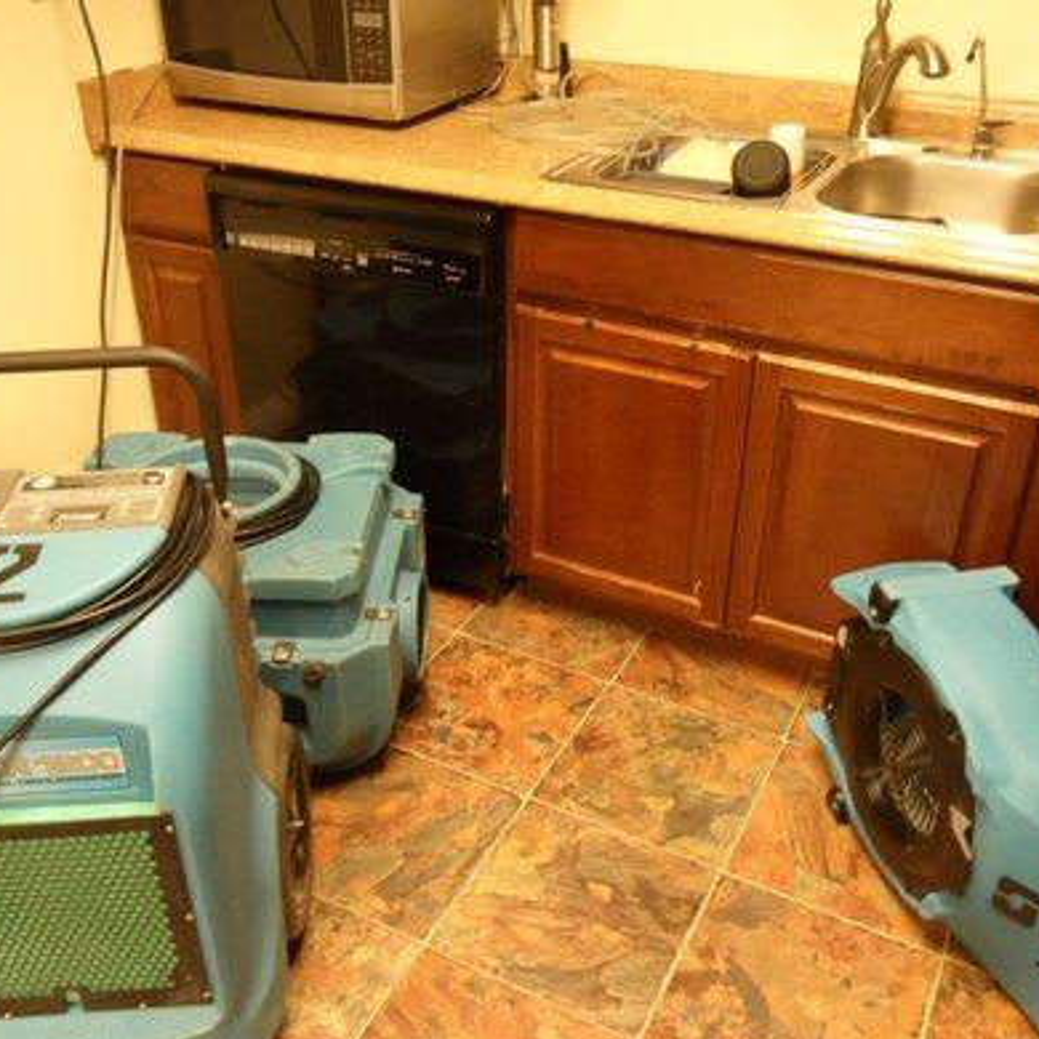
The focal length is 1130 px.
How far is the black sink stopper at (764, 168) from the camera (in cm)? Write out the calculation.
Opposite edges: (730, 168), (792, 168)
True size ~ 9.4 cm
Size in pixels = 792 - 730 = 62 px
Distance = focal length * true size / size in pixels = 1130 * 9.4 / 62 = 171.3 cm
